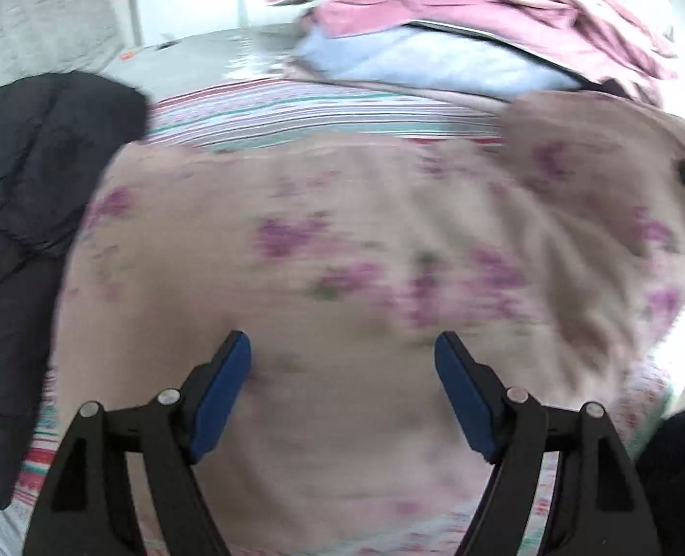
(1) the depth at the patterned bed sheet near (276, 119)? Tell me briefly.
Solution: Approximately 377 mm.
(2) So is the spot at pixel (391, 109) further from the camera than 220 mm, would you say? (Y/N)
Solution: Y
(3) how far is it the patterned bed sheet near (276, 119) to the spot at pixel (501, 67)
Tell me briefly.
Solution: Around 404 mm, point to point.
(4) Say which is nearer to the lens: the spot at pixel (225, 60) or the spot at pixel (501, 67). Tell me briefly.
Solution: Pretty sure it's the spot at pixel (501, 67).
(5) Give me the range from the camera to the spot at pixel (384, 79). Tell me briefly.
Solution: The camera is 422 mm from the spot at pixel (384, 79).
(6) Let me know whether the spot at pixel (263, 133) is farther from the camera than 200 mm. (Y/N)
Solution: Y
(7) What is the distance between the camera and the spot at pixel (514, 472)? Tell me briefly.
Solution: It's about 46 mm away.
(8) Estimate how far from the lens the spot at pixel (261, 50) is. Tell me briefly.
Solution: It's roughly 709 mm from the lens.
